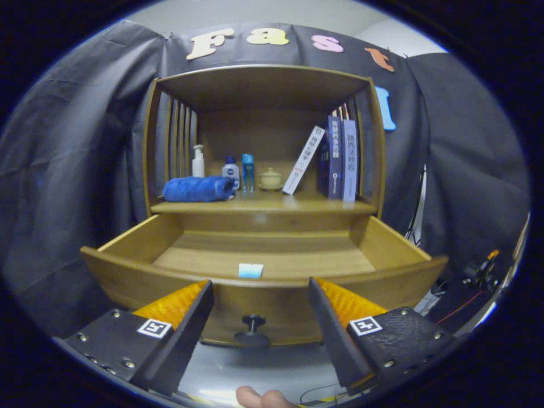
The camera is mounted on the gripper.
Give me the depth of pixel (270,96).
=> 51.4 cm.
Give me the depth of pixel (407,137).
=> 73.4 cm.
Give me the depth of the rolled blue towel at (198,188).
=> 41.3 cm.
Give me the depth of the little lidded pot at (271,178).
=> 59.9 cm.
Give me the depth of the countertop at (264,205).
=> 40.9 cm.
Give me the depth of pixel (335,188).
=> 49.9 cm.
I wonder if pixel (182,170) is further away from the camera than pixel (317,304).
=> Yep.
